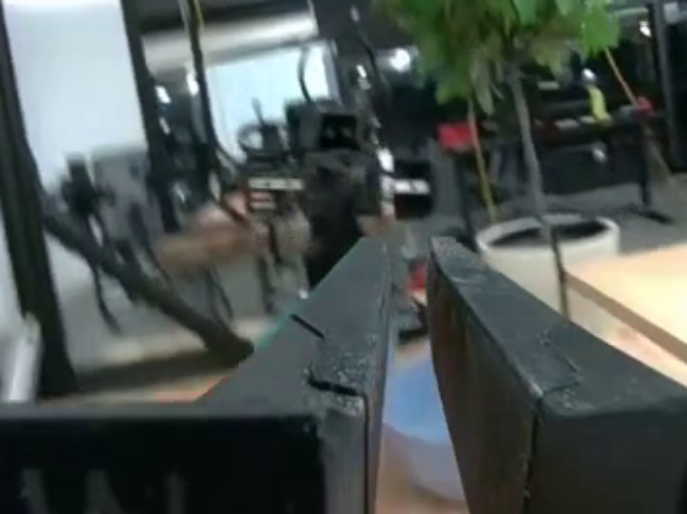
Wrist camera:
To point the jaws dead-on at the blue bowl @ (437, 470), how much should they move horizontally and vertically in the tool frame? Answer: right: 1.7 in and down: 11.3 in
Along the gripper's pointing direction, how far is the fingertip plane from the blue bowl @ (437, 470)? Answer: roughly 9.2 in
